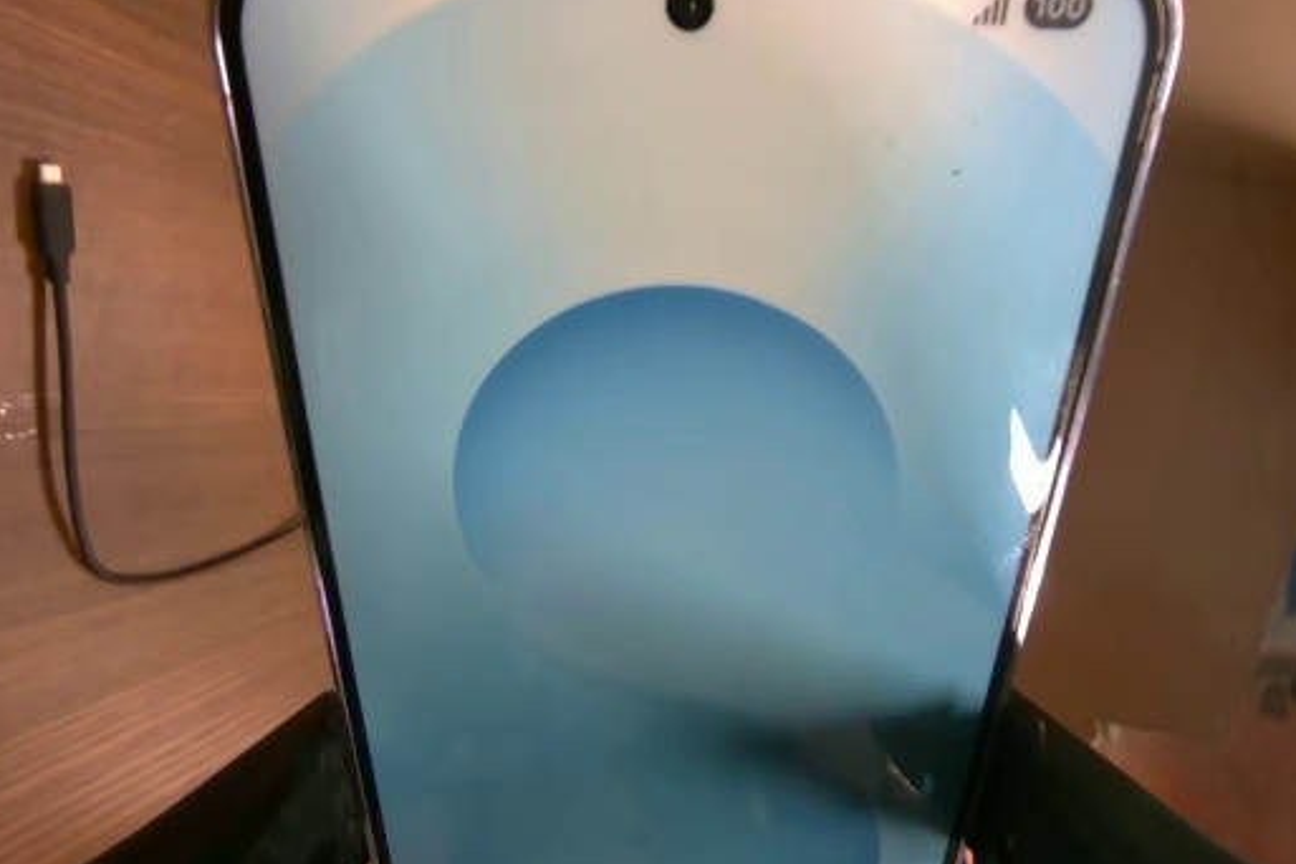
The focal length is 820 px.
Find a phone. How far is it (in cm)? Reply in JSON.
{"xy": [690, 228], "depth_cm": 6.8}
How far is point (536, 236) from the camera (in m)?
0.069
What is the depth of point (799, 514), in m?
0.078
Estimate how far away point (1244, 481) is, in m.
0.892
